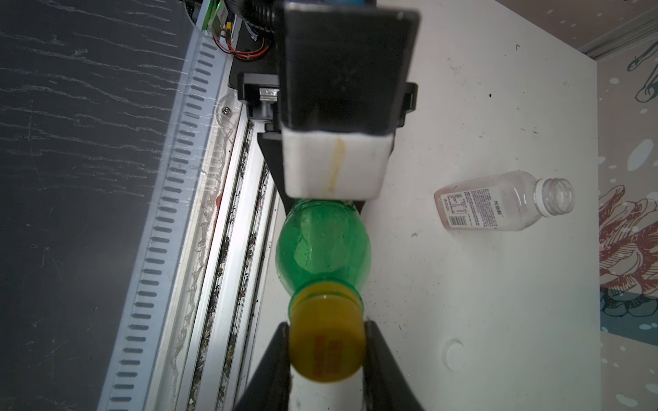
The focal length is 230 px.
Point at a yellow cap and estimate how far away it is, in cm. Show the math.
Position in the image: (327, 330)
Edges: (289, 331), (364, 331)
Span in pixels = 364 - 289 = 75 px
Actual span ~ 2.7 cm
Depth = focal length * actual span / span in pixels = 230 * 2.7 / 75 = 8.3 cm
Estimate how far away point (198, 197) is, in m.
0.276
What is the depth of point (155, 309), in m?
0.254
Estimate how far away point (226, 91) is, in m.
0.293
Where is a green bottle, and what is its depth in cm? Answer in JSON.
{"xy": [323, 247], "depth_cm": 11.5}
